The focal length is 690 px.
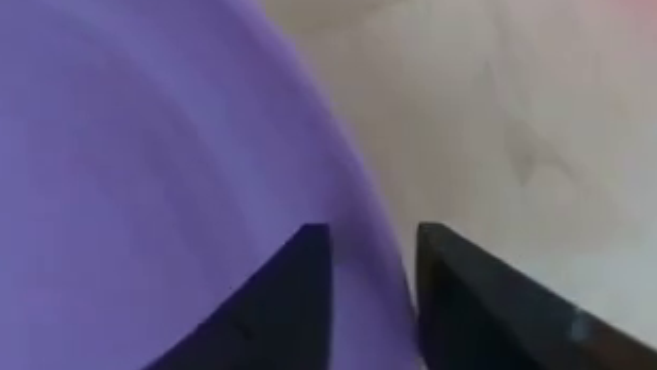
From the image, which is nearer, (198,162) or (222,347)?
(222,347)

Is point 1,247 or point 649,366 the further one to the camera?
point 1,247

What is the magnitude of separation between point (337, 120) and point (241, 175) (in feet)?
0.062

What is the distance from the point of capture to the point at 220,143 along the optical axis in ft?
0.382

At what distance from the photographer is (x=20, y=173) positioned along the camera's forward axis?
118 mm

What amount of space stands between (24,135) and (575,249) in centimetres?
9.7

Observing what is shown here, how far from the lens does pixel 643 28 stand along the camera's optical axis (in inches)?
4.36

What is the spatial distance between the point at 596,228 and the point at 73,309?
9.3 cm

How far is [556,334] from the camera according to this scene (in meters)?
0.071

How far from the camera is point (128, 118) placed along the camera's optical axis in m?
0.116

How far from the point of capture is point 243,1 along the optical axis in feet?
0.357

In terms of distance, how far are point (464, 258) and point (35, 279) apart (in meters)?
0.077

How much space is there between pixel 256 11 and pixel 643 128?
2.62 inches

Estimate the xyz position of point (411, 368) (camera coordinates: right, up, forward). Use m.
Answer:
(0.014, -0.032, 0.124)

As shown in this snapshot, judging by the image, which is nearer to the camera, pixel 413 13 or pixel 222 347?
pixel 222 347

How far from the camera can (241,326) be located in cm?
7.1

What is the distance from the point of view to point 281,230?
0.120m

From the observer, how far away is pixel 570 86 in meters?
0.113

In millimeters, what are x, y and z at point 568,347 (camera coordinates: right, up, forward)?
(23, -15, 68)

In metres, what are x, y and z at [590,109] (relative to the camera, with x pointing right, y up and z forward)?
(0.043, 0.013, 0.114)

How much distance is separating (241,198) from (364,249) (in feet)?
0.075
